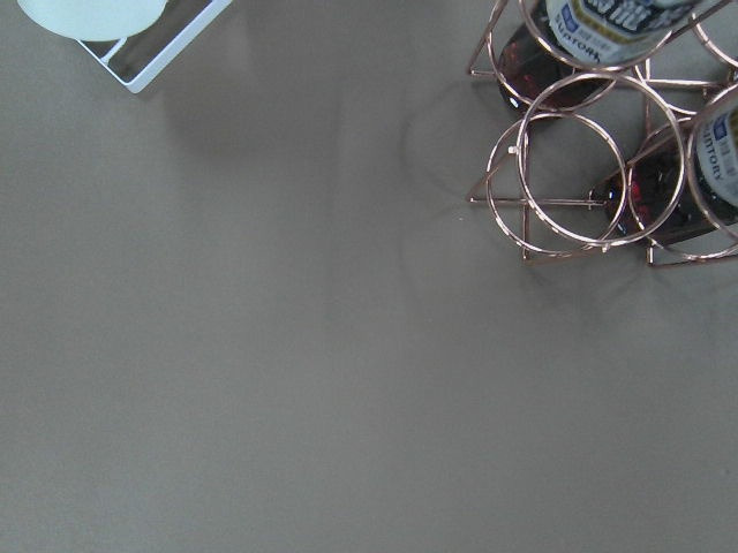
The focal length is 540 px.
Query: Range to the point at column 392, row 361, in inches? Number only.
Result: 14.7
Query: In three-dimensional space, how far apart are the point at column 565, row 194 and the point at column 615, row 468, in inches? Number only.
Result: 7.7
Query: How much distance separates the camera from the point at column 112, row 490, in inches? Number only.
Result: 14.2
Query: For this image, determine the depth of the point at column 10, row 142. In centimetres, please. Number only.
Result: 37.3
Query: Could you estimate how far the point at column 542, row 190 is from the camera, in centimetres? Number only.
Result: 38.3
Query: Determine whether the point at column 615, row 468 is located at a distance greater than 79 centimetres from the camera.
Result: no
